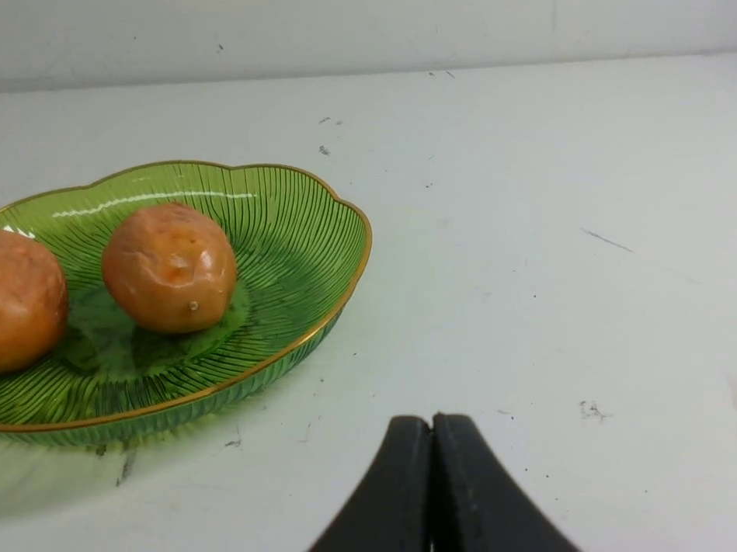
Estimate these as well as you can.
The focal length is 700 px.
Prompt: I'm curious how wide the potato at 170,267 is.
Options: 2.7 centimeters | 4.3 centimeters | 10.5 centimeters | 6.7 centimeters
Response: 6.7 centimeters

